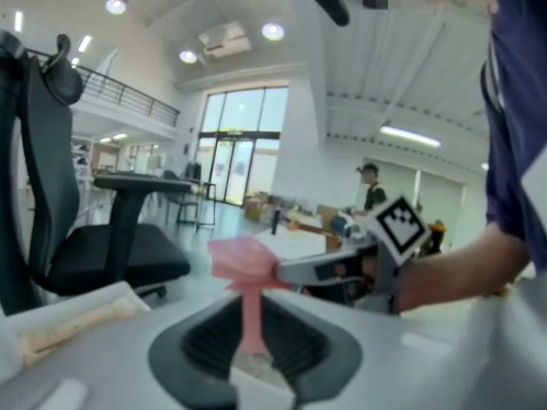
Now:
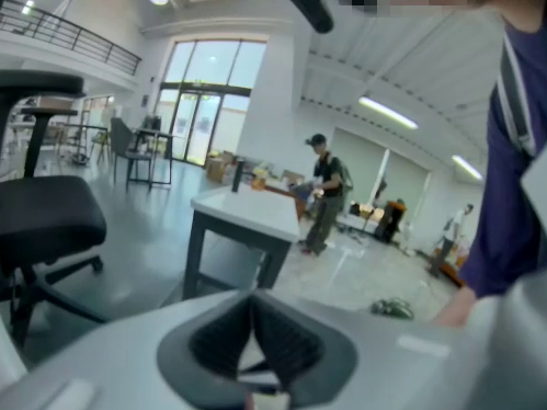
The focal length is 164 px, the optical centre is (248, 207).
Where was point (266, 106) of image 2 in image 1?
[295, 146]
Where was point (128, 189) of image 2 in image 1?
[179, 230]
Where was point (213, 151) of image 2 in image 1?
[249, 192]
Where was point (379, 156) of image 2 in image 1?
[411, 178]
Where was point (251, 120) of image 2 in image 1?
[283, 160]
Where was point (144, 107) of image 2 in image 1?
[185, 155]
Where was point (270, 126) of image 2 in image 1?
[300, 165]
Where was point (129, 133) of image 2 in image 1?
[181, 183]
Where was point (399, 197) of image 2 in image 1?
[437, 219]
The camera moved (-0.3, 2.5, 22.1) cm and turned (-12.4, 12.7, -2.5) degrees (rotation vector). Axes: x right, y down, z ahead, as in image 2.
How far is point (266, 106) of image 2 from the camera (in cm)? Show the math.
Same point in image 1: (295, 146)
Lens distortion: too large to triangulate
Estimated depth: about 351.9 cm
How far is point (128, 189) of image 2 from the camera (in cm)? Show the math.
Same point in image 1: (179, 230)
Lens distortion: too large to triangulate
Estimated depth: about 168.0 cm
